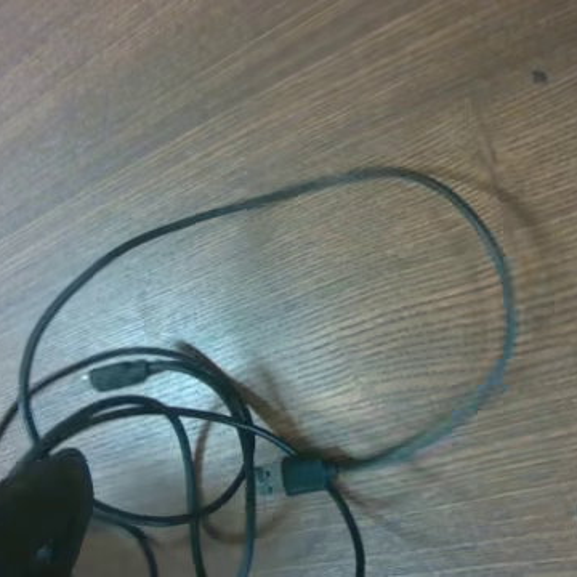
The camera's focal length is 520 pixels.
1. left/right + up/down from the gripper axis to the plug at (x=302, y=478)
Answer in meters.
Move 0.018 meters left and 0.090 meters down.
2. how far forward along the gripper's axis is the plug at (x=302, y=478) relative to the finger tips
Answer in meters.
The plug at (x=302, y=478): 0.091 meters.
